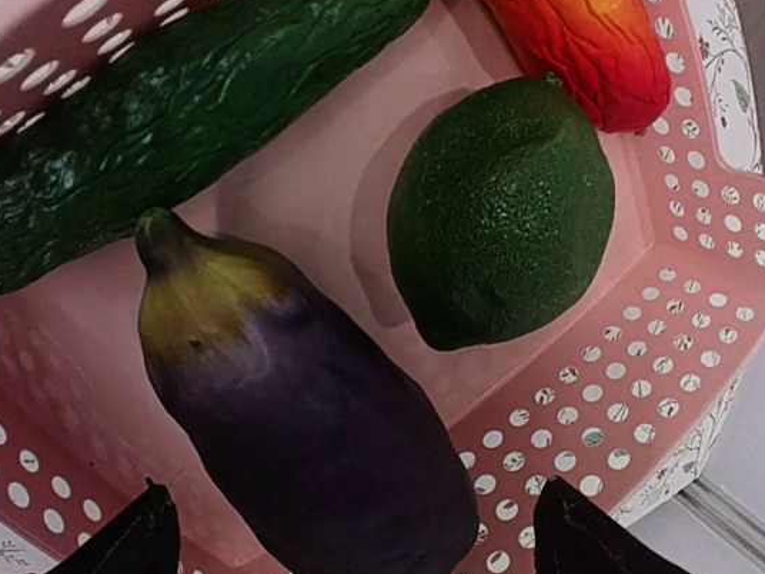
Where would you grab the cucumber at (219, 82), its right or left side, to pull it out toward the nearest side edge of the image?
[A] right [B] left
B
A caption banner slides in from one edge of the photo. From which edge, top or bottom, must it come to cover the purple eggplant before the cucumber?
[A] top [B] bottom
B
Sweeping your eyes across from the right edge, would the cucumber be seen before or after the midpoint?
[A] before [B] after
B
